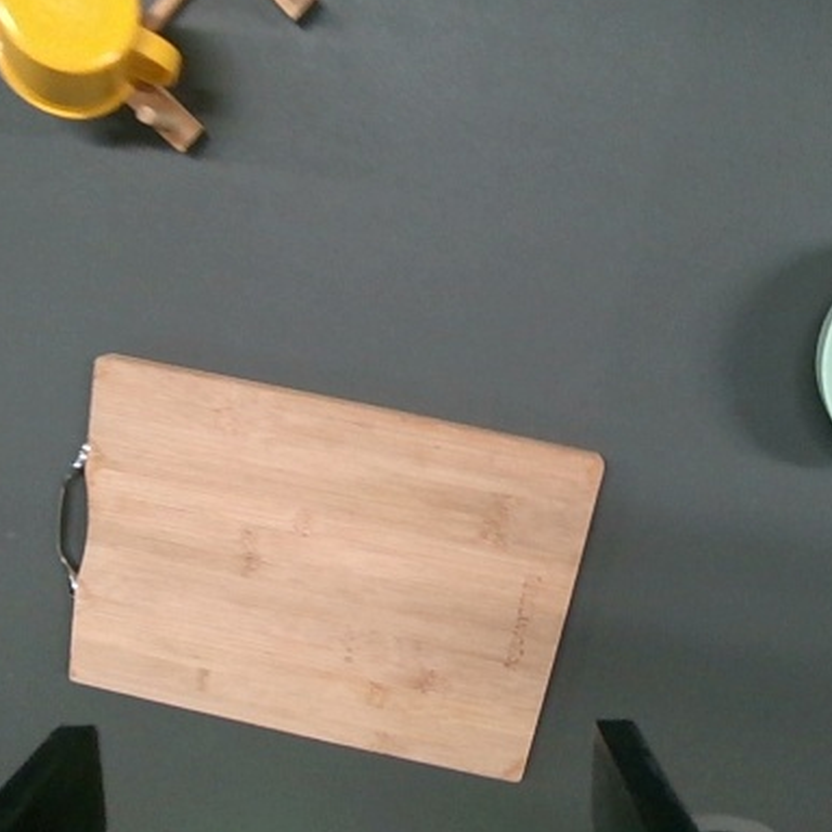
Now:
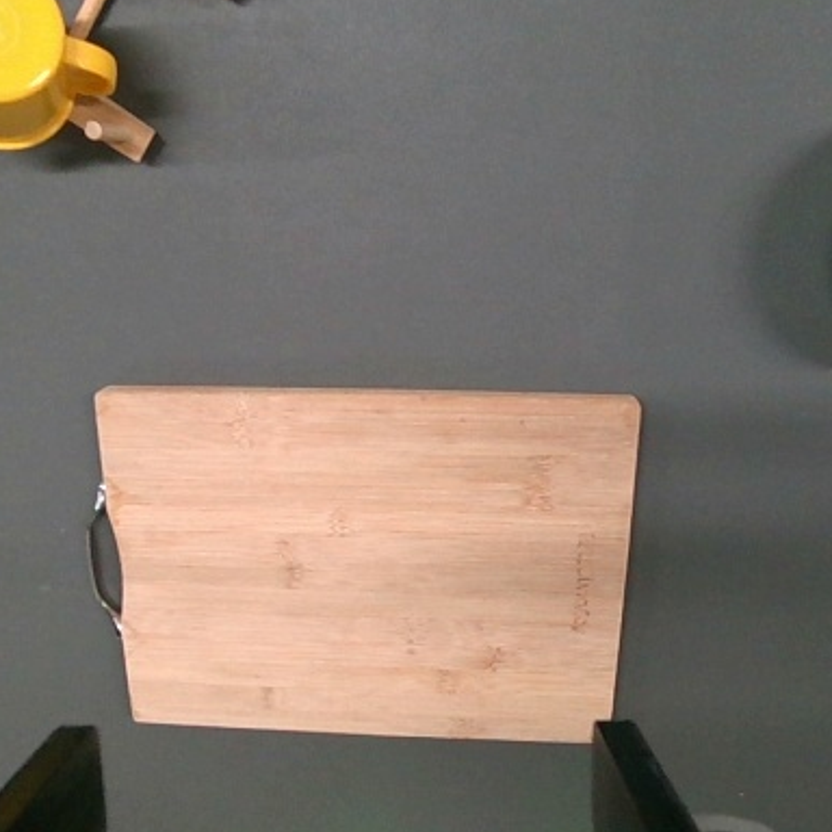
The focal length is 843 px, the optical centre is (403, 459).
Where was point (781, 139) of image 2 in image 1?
[772, 244]
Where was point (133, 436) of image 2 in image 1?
[124, 405]
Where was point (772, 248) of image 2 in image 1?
[749, 341]
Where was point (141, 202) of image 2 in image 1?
[176, 189]
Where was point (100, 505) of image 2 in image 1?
[80, 465]
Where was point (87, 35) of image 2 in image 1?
[158, 29]
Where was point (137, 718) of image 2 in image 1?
[73, 677]
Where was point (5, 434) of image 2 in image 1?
[4, 380]
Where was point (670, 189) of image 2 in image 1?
[664, 270]
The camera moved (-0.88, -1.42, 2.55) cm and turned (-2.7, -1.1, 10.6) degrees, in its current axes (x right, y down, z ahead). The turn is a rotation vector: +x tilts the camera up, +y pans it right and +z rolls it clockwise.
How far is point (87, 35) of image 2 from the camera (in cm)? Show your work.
In image 1: (158, 29)
Lens distortion: small
With the camera's turn undone = (158, 29) rotated by (2.7, 1.1, -10.6) degrees = (90, 33)
Parallax in x = 90 − 87 = 3 px, too small to triangulate
Depth by eye ≈ 45.6 cm
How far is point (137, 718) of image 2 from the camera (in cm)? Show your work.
In image 1: (73, 677)
Lens distortion: small
With the camera's turn undone = (73, 677) rotated by (2.7, 1.1, -10.6) degrees = (137, 688)
Parallax in y = 688 − 718 = -30 px
Pixels from centre = 688 − 459 = 229 px
Depth = (focal length × move down − pixels from centre × move ahead) ÷ parallax = (843 × (-1.42) − 229 × 2.55) ÷ (-30) = (-1197.06 − 583.95) ÷ (-30) = -1781.01 ÷ (-30) = 59.4 cm
